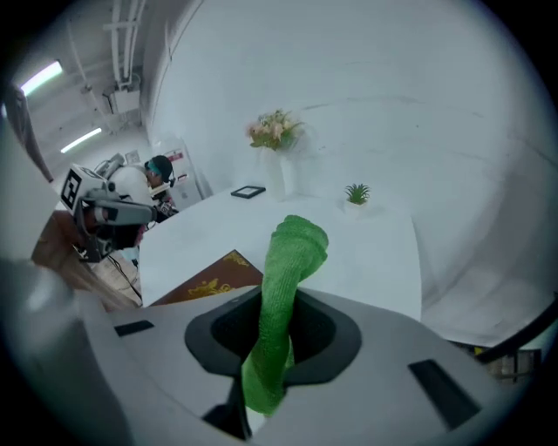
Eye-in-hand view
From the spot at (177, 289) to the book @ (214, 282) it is 7 cm.
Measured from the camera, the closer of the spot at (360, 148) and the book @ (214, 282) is the book @ (214, 282).
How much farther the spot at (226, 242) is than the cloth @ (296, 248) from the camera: 25 cm.
